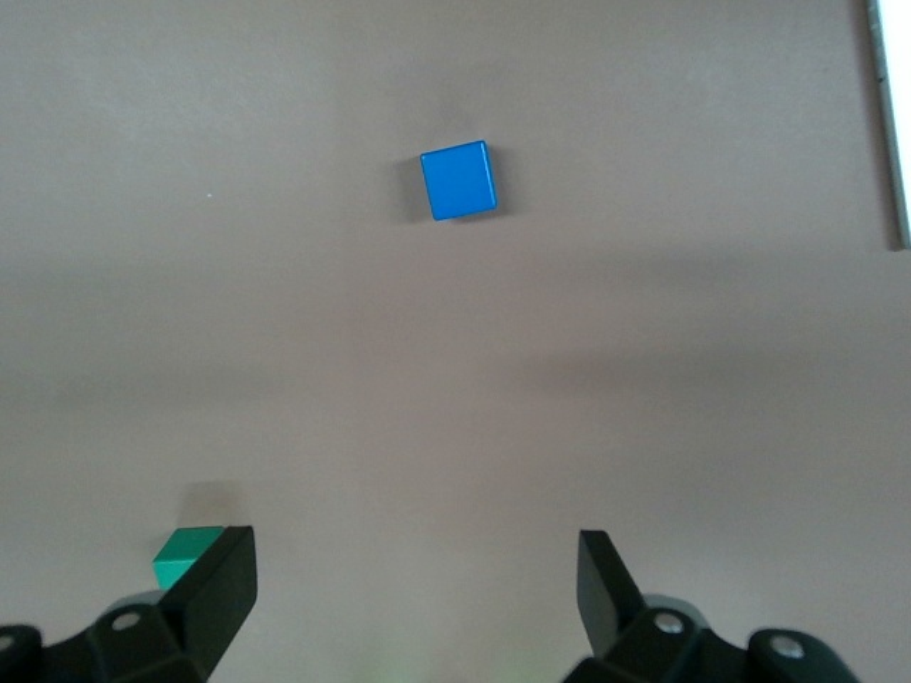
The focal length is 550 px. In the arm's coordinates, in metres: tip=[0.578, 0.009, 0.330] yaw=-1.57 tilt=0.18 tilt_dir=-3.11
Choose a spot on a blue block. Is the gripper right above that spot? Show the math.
Blue block: pixel (457, 171)
Spot straight below the gripper: (440, 300)
Error right in the image ≈ 0.015 m
Error up in the image ≈ 0.108 m
Image right, in the arm's axes = (cos(yaw), sin(yaw)) = (cos(-1.57), sin(-1.57)) = (0.001, -1.000)
Image up, in the arm's axes = (-sin(yaw), cos(yaw)) = (1.000, 0.001)
Move = error right * image right + error up * image up = 0.015 * (0.001, -1.000) + 0.108 * (1.000, 0.001) = (0.108, -0.015) m
Goal = tip + move = (0.578, 0.009) + (0.108, -0.015) = (0.686, -0.006) m
Distance to move = sqrt(0.108^2 + (-0.015)^2) = 0.109 m
Lined up (within 0.02 m)? 0.109 >= 0.02, so no
